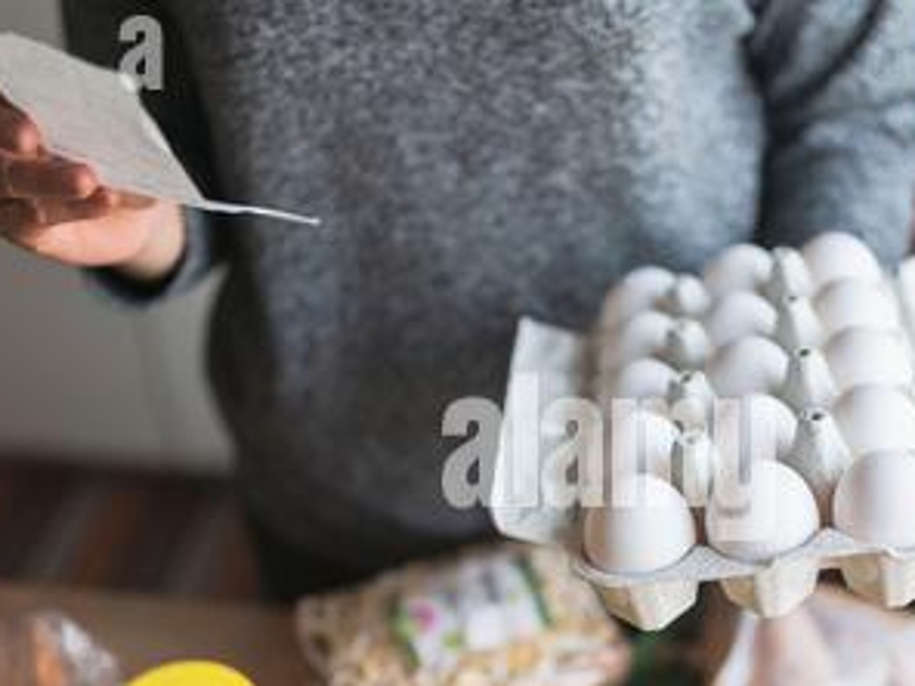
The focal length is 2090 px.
Can you tell how far the egg carton at (706, 560) is from the camera in centimeters? Just the number.

74.8

Can you tell how far the white egg at (761, 511) is from the camera in centimeters? Just the number.

73.5

Can you tell how far point (428, 57) is from the camera in centimeters? Just the number.

87.9

Can you tell how far point (625, 168) is from the camera in centimeters? Just the number.

92.9

Can you tell how far point (539, 264) is from the camera in centimeters? Just the number.

96.8

Can you tell how far point (316, 171) is from the camera in centimeters? Just the number.

92.1

What distance separates the white egg at (761, 511) from point (539, 264) in centimeters? Just the number.

27.3

